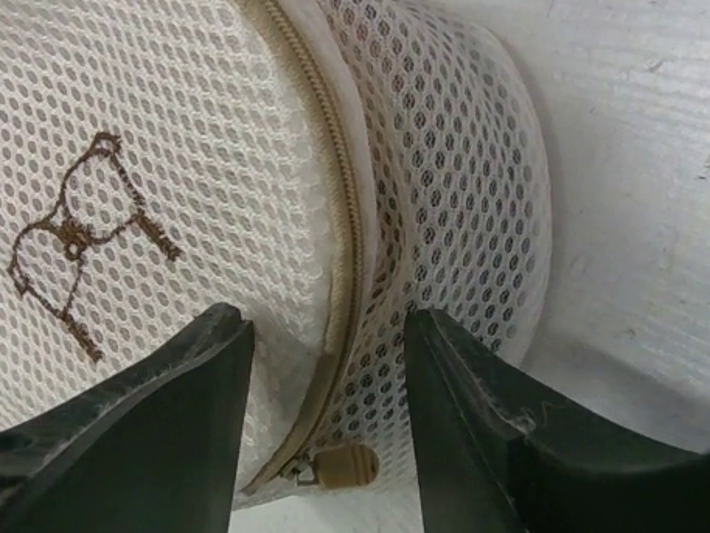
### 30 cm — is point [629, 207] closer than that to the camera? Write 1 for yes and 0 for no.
1

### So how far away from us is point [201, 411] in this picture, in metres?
Depth: 0.091 m.

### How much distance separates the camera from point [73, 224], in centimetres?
The camera is 16.4 cm from point [73, 224].

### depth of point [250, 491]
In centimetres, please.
Its depth is about 15.9 cm.

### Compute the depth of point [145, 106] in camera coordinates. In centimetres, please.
That's 14.6 cm.

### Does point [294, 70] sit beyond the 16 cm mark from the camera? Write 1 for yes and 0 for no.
0

